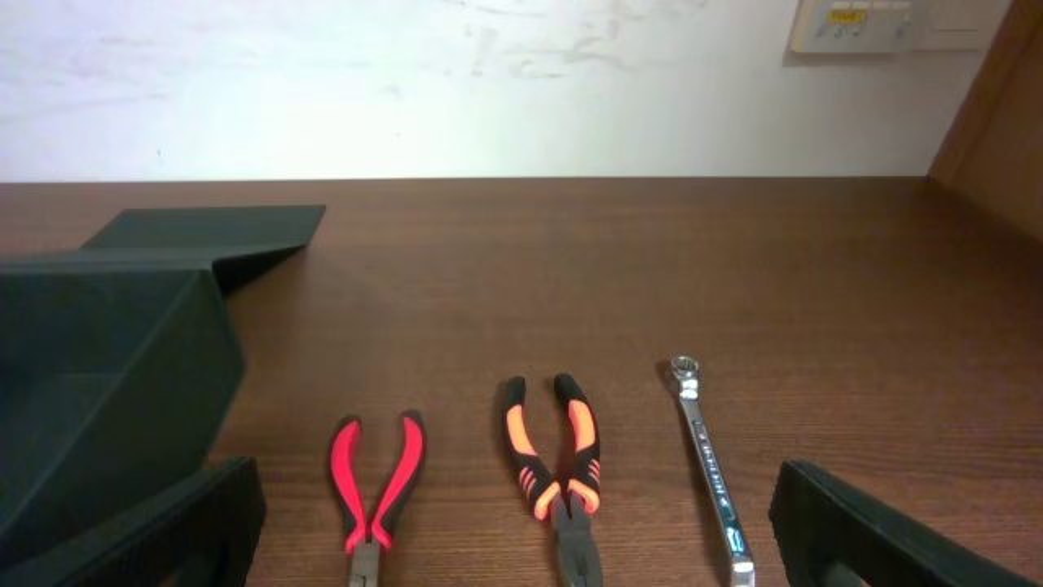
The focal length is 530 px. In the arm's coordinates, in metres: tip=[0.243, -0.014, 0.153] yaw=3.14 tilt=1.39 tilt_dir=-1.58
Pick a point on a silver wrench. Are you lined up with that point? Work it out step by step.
Silver wrench: pixel (714, 465)
Where the gripper would land if lowered straight down: below the image
Offset right in the image ≈ 0.109 m
Offset up in the image ≈ 0.122 m
Image right, in the arm's axes = (cos(yaw), sin(yaw)) = (cos(3.14), sin(3.14)) = (-1.000, 0.002)
Image up, in the arm's axes = (-sin(yaw), cos(yaw)) = (-0.002, -1.000)
Move = offset right · image right + offset up · image up = 0.109 · (-1.000, 0.002) + 0.122 · (-0.002, -1.000) = (-0.109, -0.122) m
Target = tip + move = (0.243, -0.014) + (-0.109, -0.122) = (0.134, -0.136) m
Length of the move = √((-0.109)² + (-0.122)²) = 0.164 m
Lined up (within 0.02 m)? 0.164 ≥ 0.02, so no
